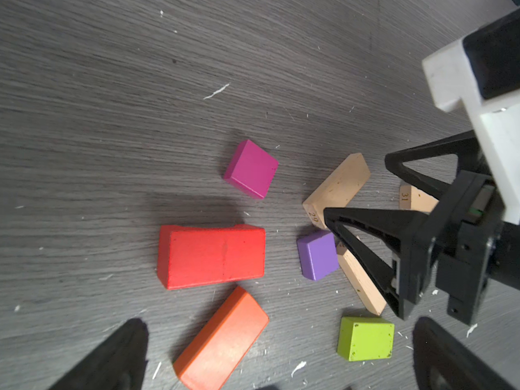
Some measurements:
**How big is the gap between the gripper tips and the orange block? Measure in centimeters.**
10.0

